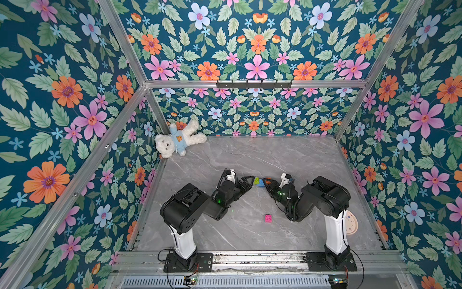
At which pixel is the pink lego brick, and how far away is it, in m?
(268, 218), 0.857 m
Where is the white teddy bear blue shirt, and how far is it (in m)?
(176, 141), 1.099 m
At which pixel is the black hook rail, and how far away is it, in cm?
(262, 85), 92.9 cm
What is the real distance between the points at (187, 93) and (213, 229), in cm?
74.7
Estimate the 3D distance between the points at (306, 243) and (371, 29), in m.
0.993
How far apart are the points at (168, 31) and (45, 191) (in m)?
0.734
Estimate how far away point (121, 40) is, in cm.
77.7
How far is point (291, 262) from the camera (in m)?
0.763
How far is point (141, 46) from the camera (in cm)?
81.7
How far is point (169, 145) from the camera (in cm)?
106.0
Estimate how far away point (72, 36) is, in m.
0.580
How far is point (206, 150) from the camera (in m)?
1.156
